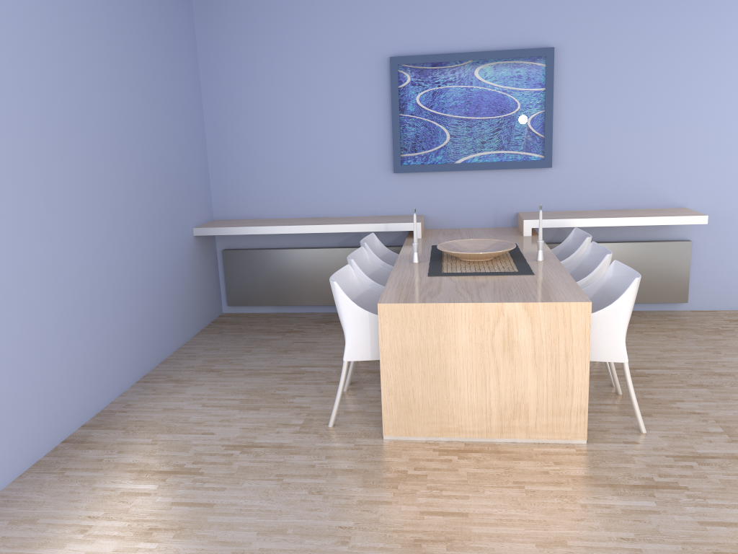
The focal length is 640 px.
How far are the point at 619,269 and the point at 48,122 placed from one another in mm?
3114

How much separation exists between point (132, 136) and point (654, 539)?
12.1ft

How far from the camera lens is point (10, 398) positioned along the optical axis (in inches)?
118

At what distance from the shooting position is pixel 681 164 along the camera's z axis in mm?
4971

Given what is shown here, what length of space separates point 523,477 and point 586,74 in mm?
3350

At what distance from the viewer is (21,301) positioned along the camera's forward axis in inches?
122

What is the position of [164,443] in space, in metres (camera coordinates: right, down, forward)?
(-1.06, 0.87, 3.32)

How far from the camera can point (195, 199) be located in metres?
5.18

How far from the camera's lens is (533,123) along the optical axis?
4978 millimetres

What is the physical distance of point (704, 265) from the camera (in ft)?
16.8

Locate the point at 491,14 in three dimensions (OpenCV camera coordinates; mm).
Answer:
(943, -2016, 4906)

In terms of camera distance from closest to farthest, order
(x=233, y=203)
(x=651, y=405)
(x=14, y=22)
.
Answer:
(x=14, y=22)
(x=651, y=405)
(x=233, y=203)

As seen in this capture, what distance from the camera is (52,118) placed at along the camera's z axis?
3.35m

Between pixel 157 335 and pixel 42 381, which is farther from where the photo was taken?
pixel 157 335

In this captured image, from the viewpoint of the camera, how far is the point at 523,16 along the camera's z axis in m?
4.88

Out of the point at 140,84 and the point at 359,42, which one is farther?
the point at 359,42

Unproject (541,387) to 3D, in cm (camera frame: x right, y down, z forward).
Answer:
(83, 53, 309)

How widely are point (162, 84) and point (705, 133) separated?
4.09m

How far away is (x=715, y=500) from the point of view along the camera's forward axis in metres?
2.62

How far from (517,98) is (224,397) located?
10.2 feet

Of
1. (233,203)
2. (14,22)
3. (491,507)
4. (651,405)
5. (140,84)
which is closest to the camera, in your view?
(491,507)

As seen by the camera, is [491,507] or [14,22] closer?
[491,507]

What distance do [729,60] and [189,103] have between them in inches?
163
